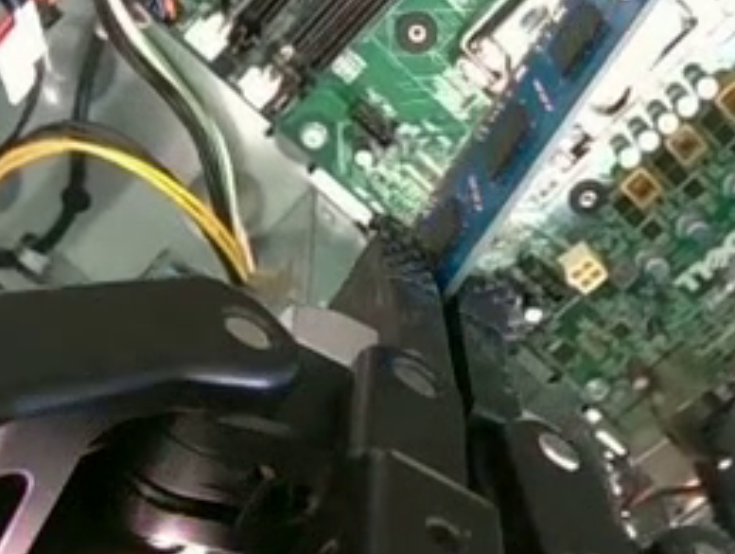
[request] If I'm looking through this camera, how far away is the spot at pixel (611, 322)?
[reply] I'd say 14.8 inches.
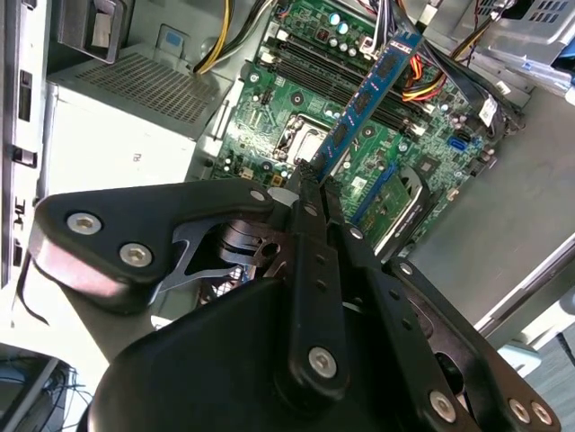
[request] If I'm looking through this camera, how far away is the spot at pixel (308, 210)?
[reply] I'd say 4.9 inches.
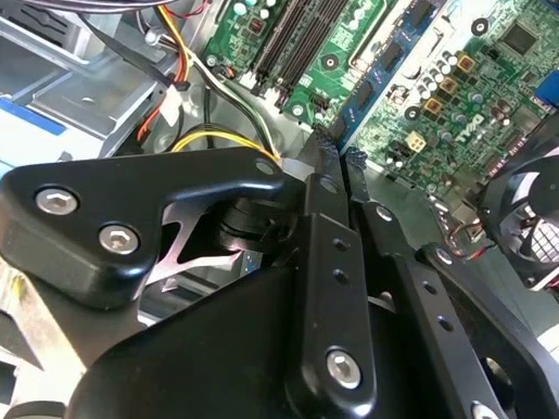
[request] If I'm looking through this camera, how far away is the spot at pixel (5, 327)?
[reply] I'd say 3.3 inches.
